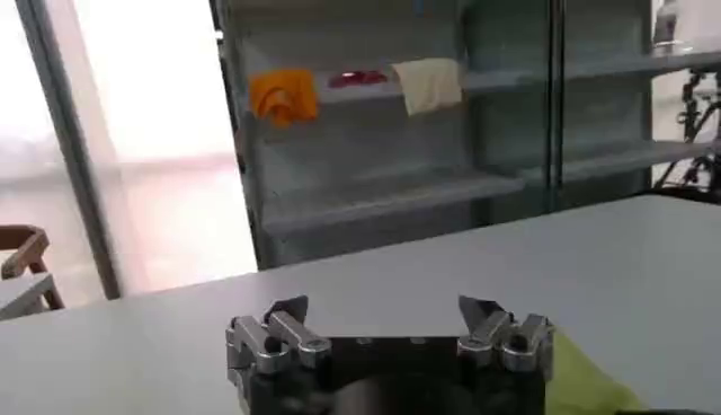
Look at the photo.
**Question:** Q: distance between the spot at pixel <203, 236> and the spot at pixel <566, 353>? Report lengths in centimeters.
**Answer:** 158.0 cm.

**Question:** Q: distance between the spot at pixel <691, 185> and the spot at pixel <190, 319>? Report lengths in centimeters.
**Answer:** 256.2 cm.

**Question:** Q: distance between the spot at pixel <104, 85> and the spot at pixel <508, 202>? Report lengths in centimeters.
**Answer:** 169.2 cm.

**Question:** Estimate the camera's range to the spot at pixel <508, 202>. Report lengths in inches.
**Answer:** 60.9 in.

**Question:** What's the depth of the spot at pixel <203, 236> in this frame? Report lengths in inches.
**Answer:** 64.4 in.

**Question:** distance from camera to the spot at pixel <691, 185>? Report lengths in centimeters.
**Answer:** 201.8 cm.

